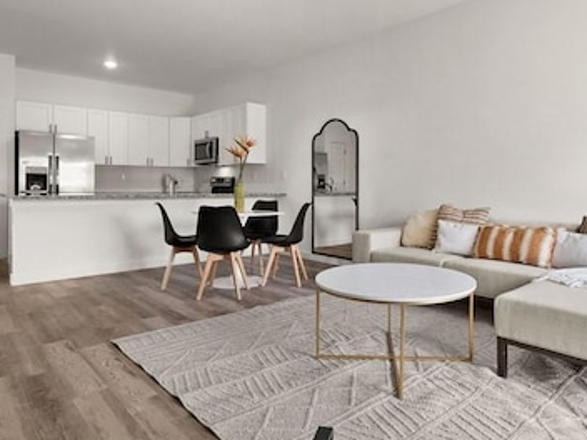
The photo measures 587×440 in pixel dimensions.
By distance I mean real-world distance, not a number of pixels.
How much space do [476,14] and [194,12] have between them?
2.81m

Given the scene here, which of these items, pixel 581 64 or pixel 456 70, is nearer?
pixel 581 64

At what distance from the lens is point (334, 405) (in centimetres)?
204

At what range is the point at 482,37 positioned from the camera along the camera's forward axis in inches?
146

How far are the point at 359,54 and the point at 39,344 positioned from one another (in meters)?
4.14

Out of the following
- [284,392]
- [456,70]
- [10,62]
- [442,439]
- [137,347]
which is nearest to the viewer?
[442,439]

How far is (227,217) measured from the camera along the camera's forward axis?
4.02 meters

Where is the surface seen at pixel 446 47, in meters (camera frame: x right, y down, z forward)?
(1.55, -1.74, 4.02)

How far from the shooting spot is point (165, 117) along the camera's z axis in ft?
26.5

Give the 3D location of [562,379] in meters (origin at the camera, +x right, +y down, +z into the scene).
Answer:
(1.43, 0.84, 2.13)

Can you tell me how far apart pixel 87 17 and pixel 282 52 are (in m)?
2.24

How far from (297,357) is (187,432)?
0.80 m

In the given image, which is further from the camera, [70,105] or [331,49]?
[70,105]

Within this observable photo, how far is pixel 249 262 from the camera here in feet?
18.9

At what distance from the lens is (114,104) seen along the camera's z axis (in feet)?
25.5

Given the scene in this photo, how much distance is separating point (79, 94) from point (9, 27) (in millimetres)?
2379

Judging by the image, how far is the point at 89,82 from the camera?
7.50 meters

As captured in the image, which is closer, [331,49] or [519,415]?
[519,415]

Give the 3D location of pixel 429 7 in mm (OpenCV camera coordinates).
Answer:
(1371, -2130, 3988)

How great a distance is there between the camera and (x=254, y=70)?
670 centimetres

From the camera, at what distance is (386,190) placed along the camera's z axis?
4.77 metres

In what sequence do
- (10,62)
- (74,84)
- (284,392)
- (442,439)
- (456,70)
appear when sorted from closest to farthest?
(442,439), (284,392), (456,70), (10,62), (74,84)

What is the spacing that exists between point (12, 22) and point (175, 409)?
4.73 meters
